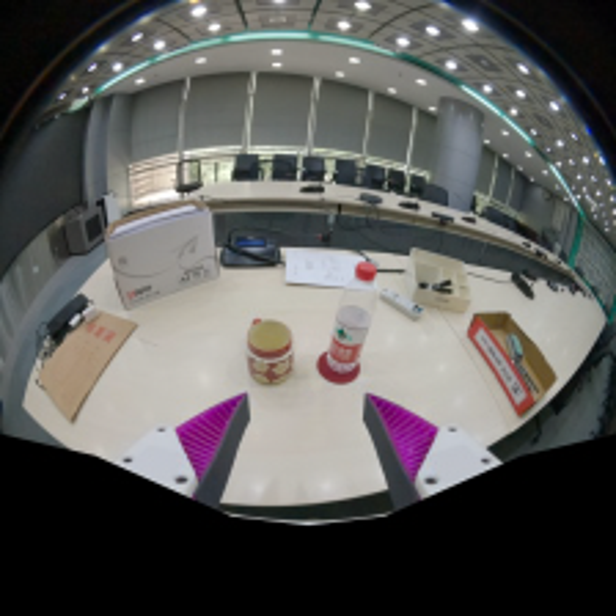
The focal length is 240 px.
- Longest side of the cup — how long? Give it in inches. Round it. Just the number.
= 5
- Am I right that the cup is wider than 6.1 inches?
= No
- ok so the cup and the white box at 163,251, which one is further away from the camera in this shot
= white box
